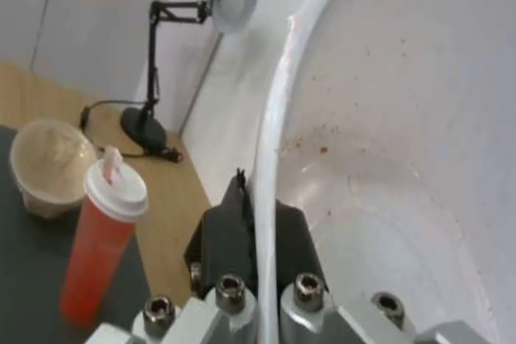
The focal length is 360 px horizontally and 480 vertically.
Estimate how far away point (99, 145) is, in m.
0.909
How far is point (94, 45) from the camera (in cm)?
138.0
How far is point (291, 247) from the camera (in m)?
0.107
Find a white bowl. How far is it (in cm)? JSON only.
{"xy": [52, 156], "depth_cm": 70.9}
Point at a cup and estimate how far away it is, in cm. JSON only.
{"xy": [112, 207], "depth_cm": 45.9}
